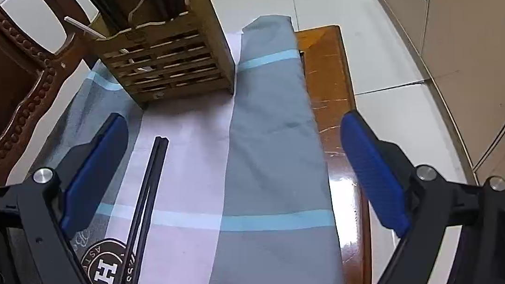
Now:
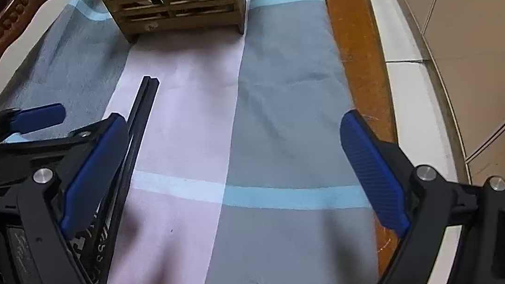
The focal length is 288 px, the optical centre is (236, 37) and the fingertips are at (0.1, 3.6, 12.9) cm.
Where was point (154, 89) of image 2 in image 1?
[165, 147]
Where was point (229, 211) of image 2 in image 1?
[225, 235]
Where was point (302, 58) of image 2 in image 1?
[279, 111]
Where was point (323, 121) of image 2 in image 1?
[298, 160]
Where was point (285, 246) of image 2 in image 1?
[270, 258]
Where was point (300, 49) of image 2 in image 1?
[278, 103]
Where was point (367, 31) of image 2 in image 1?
[338, 78]
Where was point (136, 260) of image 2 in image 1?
[154, 277]
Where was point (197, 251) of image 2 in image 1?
[201, 266]
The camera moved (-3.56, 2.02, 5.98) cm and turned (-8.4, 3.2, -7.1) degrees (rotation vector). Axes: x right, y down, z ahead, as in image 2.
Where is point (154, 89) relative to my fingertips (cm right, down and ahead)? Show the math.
Match in image 1: (165, 147)
Lens distortion: too large to triangulate
Depth ≈ 26.1 cm
Right of the camera ≈ -7.7 cm
Down from the camera ≈ 4.9 cm
From the fingertips = (right, down, depth) - fingertips = (-7.7, 4.9, 26.1) - (0.1, 3.6, 12.9) = (-7.8, 1.3, 13.2) cm
Between the fingers? no
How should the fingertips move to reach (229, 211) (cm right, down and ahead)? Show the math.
Match in image 1: (225, 235)
Lens distortion: too large to triangulate
Depth ≈ 16.7 cm
Right of the camera ≈ -0.4 cm
Down from the camera ≈ 11.6 cm
From the fingertips = (right, down, depth) - fingertips = (-0.4, 11.6, 16.7) - (0.1, 3.6, 12.9) = (-0.5, 8.0, 3.8) cm
Between the fingers? no
